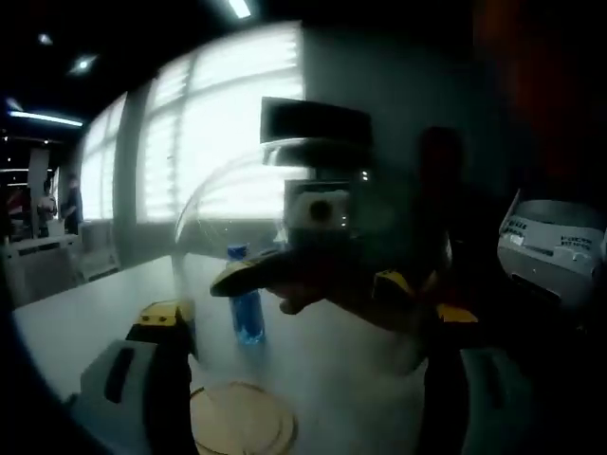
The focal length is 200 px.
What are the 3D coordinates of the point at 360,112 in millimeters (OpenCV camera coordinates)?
(296, -628, 1001)

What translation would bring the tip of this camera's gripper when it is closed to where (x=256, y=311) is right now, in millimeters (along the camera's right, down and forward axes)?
(-105, 131, 245)

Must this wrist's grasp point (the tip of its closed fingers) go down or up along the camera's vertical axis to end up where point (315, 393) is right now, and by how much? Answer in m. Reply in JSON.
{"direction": "down", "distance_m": 0.224}

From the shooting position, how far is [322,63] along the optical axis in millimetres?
1153

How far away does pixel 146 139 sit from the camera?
1.437 m

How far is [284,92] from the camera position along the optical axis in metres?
1.247

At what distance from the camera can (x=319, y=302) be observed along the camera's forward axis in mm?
563

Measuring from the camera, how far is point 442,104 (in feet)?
3.227

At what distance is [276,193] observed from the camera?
52.77 inches

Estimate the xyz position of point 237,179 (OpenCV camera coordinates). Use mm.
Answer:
(-518, -306, 1366)

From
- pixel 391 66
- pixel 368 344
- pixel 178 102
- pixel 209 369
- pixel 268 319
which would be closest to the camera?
pixel 209 369

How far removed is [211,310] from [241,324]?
0.211 metres

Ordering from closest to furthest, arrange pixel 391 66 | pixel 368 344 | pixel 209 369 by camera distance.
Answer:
1. pixel 209 369
2. pixel 368 344
3. pixel 391 66

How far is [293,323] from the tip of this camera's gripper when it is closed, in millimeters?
389

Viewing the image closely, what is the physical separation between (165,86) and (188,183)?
1278 mm

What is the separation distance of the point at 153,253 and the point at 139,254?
25.6cm

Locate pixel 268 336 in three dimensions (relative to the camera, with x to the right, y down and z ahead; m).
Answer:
(-0.091, 0.261, 0.395)

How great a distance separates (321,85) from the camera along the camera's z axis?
46.52 inches

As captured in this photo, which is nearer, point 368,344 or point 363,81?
point 368,344

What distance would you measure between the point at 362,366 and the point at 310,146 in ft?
2.973

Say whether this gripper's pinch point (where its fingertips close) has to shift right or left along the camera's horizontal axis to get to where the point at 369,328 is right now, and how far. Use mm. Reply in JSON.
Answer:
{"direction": "right", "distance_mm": 144}

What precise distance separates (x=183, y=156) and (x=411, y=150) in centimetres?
173.1

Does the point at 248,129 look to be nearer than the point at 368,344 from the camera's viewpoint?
No

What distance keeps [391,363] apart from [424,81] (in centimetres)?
159.8

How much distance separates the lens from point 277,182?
52.32 inches

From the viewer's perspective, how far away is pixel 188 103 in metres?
1.353

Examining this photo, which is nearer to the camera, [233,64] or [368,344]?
[368,344]
